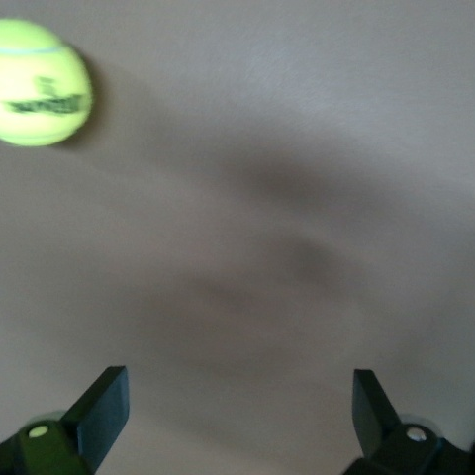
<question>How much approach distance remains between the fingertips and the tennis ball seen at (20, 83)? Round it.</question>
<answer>About 5 centimetres</answer>
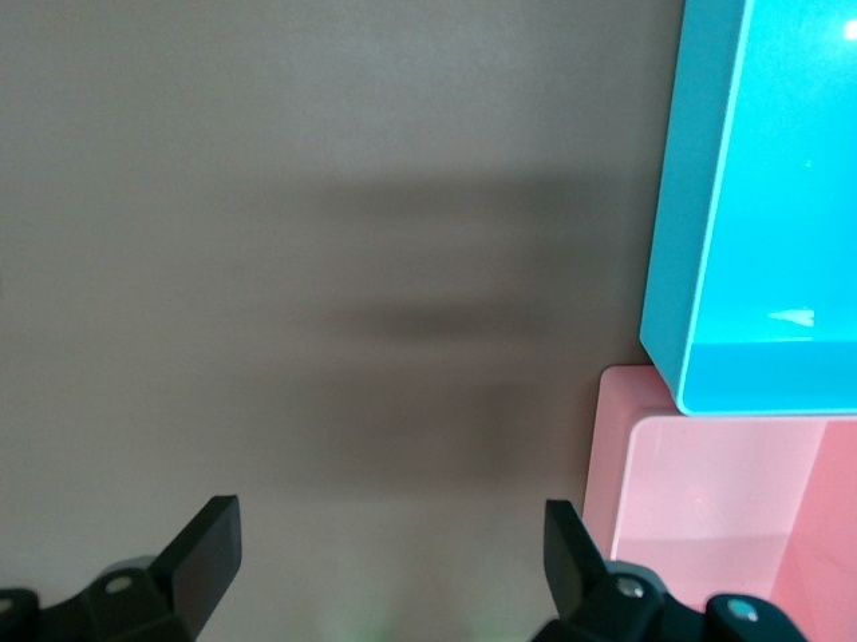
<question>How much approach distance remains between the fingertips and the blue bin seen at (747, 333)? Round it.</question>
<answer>About 29 centimetres</answer>
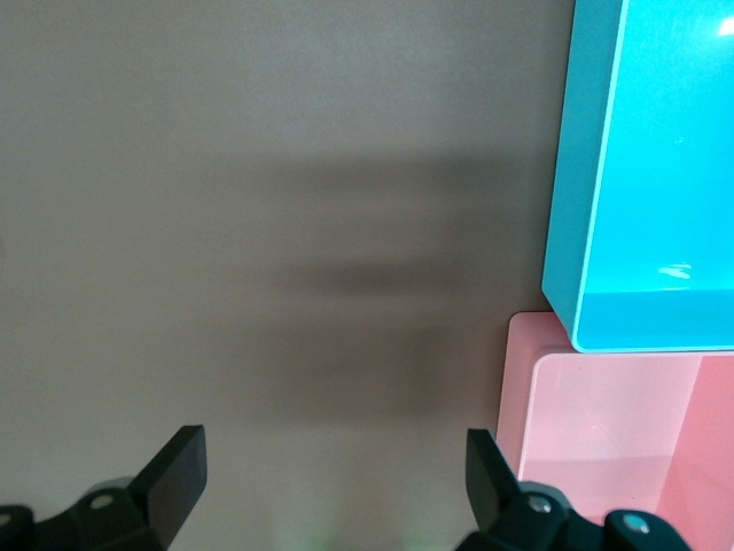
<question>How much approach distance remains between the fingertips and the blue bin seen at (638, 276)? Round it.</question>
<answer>About 29 centimetres</answer>
